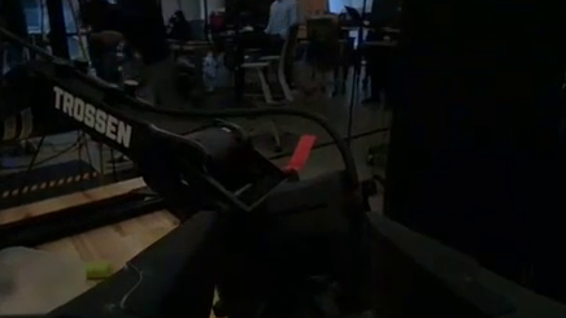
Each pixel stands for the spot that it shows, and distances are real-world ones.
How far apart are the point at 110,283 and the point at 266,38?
4.42 metres

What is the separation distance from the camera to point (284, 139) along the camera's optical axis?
156.70 inches

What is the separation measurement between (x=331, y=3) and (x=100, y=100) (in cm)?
527.0

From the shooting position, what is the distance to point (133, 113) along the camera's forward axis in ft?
1.08

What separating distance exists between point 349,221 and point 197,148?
0.11 metres

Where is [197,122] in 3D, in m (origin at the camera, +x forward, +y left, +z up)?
(0.336, 0.069, 0.029)

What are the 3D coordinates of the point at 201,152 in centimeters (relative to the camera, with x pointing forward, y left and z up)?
(28.6, 5.6, 0.5)

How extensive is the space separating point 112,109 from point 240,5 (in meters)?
4.45

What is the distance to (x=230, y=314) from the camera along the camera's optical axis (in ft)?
1.03

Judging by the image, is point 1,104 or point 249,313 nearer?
point 249,313

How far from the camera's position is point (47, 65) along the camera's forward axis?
0.36 m

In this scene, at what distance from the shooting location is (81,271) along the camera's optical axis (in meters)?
0.57

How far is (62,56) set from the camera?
1285 mm

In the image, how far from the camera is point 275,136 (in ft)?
12.88

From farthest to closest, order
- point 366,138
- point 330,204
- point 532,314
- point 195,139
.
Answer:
1. point 366,138
2. point 195,139
3. point 330,204
4. point 532,314

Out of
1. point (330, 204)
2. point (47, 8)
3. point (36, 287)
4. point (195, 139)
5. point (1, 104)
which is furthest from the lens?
point (47, 8)

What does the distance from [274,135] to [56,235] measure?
3.30 m

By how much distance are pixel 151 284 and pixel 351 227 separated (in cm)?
20.8

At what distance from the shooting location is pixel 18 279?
551mm

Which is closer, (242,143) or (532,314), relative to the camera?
(532,314)

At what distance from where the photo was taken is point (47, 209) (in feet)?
2.46

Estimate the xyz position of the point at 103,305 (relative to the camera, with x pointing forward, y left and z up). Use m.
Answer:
(0.059, 0.026, -0.021)

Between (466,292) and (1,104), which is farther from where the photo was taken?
(1,104)
